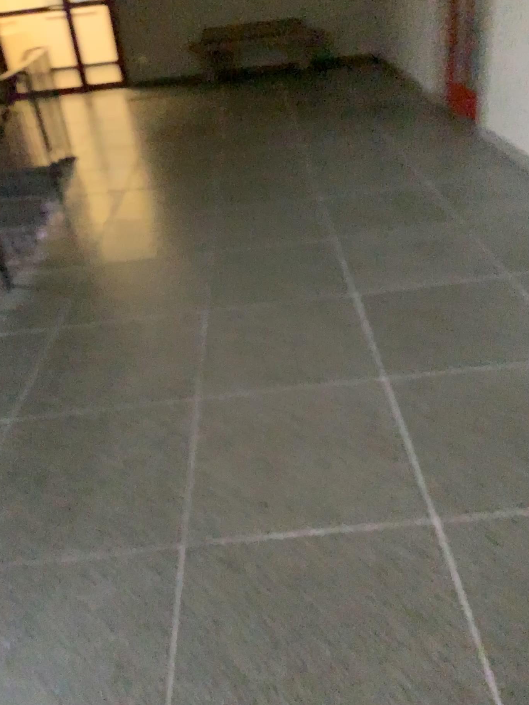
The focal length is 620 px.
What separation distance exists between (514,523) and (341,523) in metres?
0.46

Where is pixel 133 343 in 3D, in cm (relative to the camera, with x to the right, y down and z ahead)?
(-56, -4, 267)

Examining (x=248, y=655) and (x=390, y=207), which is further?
(x=390, y=207)

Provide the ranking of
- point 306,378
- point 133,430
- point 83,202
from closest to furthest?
point 133,430 → point 306,378 → point 83,202

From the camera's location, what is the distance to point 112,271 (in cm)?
334

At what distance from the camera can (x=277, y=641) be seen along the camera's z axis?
1437 millimetres

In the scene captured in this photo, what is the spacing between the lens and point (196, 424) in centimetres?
216

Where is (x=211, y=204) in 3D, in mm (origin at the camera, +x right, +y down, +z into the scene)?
(-350, -967, 4084)

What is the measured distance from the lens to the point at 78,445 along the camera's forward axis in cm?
213

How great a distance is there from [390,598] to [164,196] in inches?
135

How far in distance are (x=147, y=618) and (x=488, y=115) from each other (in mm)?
4446

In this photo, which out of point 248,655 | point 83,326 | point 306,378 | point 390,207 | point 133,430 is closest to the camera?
point 248,655

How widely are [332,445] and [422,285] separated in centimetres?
114

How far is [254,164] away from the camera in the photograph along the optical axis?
474 centimetres

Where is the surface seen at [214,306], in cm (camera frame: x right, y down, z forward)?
(-23, -21, 288)

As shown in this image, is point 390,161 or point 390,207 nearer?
point 390,207

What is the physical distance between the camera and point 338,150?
484cm

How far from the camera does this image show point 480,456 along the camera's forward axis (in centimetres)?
187

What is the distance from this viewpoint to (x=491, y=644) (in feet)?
4.52

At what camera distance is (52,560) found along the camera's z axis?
1713 mm

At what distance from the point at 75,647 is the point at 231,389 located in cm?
105

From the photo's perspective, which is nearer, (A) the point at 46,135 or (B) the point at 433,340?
(B) the point at 433,340

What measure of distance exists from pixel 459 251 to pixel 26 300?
7.21 ft
